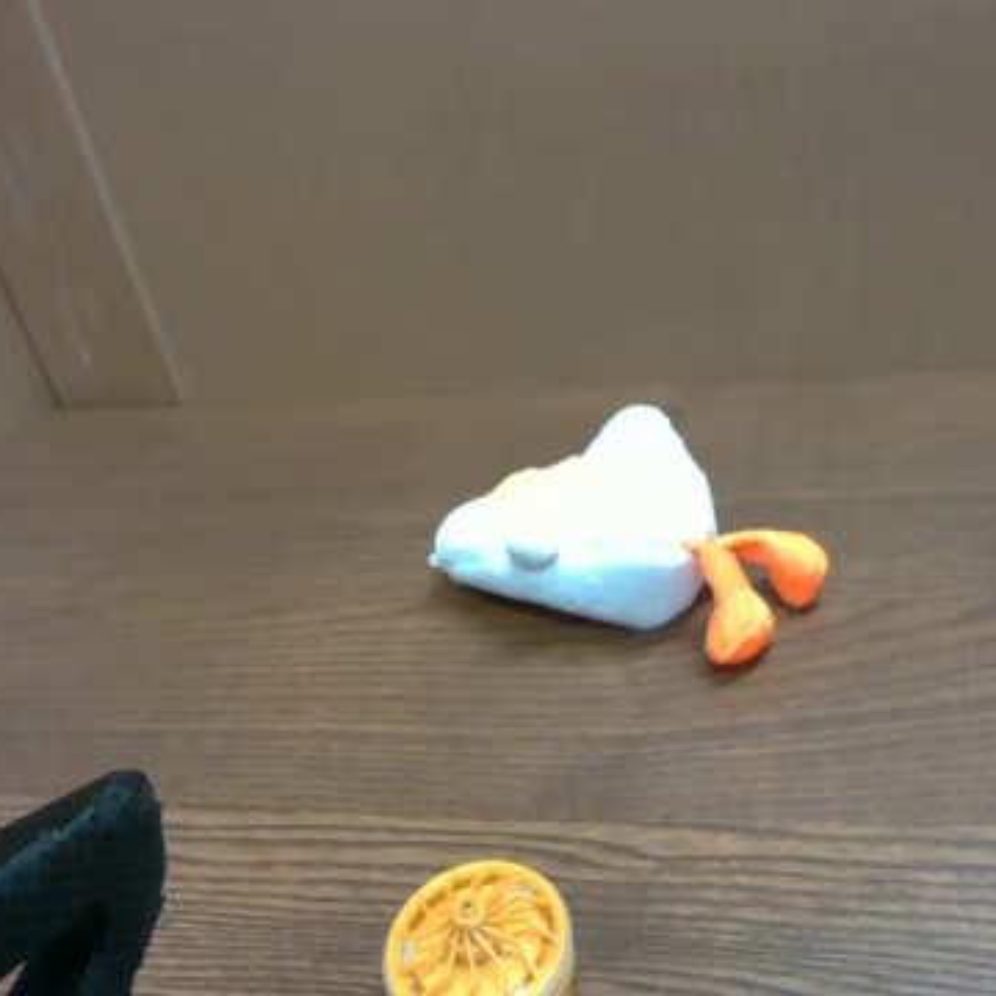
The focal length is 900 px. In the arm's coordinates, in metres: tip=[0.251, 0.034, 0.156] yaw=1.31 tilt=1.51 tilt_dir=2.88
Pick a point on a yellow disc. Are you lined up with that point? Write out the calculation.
Yellow disc: at (477, 936)
Spot straight below the gripper: below the picture
Offset right in the picture ≈ -0.047 m
Offset up in the picture ≈ 0.086 m
Picture right, in the arm's axes = (cos(yaw), sin(yaw)) = (cos(1.31), sin(1.31)) = (0.258, 0.966)
Picture up, in the arm's axes = (-sin(yaw), cos(yaw)) = (-0.966, 0.258)
Move = offset right × picture right + offset up × picture up = -0.047 × (0.258, 0.966) + 0.086 × (-0.966, 0.258) = (-0.095, -0.023) m
New position = tip + move = (0.251, 0.034) + (-0.095, -0.023) = (0.156, 0.011) m
Length of the move = √((-0.095)² + (-0.023)²) = 0.098 m
Lined up (within 0.02 m)? 0.098 ≥ 0.02, so no
